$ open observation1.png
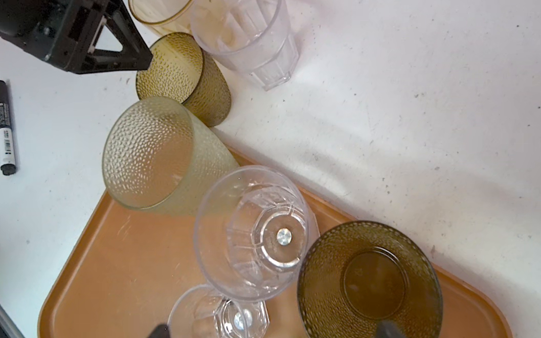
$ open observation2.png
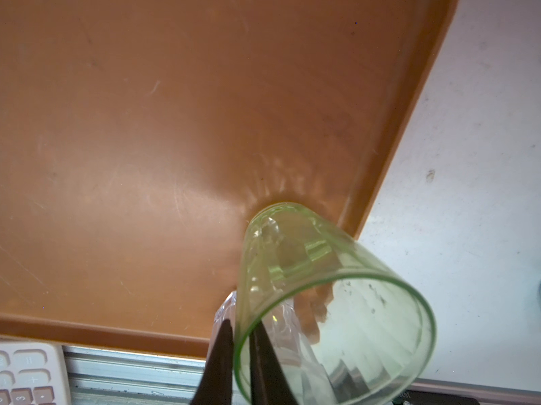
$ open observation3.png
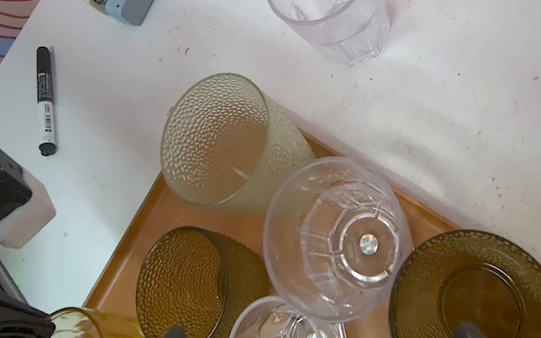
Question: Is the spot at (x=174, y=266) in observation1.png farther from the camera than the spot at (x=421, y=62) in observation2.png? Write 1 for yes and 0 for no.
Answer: 1

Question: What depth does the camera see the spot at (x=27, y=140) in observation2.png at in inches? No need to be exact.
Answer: 4 inches

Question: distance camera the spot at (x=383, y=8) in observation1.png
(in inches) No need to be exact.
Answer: 13 inches

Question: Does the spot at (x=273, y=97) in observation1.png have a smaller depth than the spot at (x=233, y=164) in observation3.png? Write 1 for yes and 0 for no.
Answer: 0

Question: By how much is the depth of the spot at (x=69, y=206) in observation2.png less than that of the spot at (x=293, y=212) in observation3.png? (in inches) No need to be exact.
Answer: 6 inches

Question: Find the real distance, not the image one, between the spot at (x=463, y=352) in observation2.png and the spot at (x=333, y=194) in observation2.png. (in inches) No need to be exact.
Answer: 8 inches

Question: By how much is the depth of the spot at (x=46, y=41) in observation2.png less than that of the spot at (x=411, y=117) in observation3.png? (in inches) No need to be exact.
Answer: 9 inches

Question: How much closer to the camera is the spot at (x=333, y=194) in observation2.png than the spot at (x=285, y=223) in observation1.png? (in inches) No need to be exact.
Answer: 6 inches

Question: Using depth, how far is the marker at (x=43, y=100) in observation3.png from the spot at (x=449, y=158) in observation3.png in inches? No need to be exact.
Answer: 18 inches

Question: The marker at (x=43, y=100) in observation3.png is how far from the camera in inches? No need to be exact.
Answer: 21 inches

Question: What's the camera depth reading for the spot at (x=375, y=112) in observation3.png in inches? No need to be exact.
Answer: 13 inches

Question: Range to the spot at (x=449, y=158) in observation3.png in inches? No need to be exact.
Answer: 12 inches

